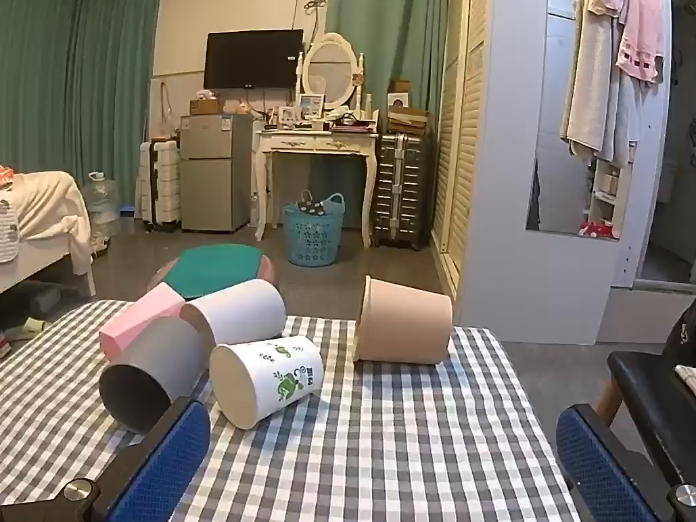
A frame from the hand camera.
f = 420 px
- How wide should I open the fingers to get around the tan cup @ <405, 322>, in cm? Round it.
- It's about 9 cm across.
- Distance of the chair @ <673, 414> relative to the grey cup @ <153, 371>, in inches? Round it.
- The distance is about 23 in.
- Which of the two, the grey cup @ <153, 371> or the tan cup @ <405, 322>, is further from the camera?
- The tan cup, I'd say.
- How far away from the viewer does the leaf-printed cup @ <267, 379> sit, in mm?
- 302 mm or so.
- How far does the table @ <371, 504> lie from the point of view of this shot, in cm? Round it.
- The camera is 25 cm from the table @ <371, 504>.
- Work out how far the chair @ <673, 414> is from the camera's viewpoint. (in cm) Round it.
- It's roughly 43 cm from the lens.
